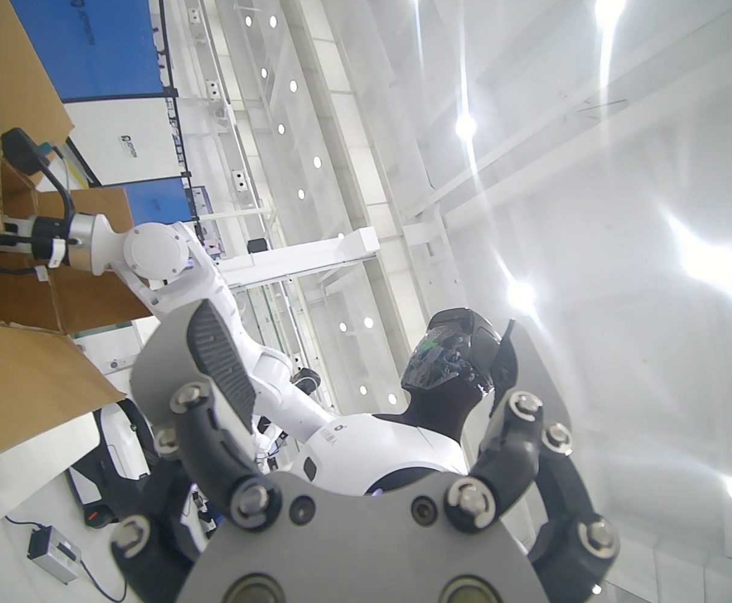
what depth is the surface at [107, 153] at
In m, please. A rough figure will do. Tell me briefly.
The surface at [107, 153] is at a depth of 2.89 metres.

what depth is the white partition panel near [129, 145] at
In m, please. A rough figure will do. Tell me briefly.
The white partition panel near [129, 145] is at a depth of 2.88 metres.

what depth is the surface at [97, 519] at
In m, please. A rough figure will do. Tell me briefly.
The surface at [97, 519] is at a depth of 1.39 metres.

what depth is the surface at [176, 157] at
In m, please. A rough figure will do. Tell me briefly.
The surface at [176, 157] is at a depth of 3.27 metres.

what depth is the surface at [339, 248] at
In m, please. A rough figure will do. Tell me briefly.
The surface at [339, 248] is at a depth of 4.97 metres.

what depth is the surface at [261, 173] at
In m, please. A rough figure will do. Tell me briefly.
The surface at [261, 173] is at a depth of 6.54 metres.

